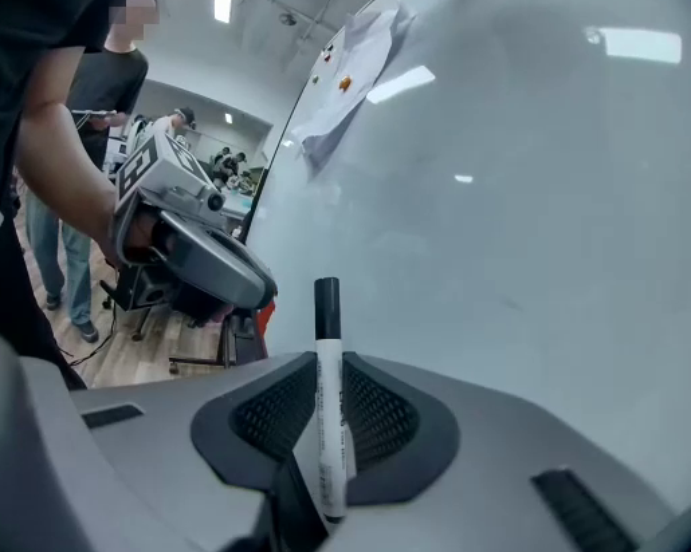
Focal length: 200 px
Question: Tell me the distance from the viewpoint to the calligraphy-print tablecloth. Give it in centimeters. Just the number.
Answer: No calligraphy-print tablecloth in this image.

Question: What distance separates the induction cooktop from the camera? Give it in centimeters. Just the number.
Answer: No induction cooktop in view.

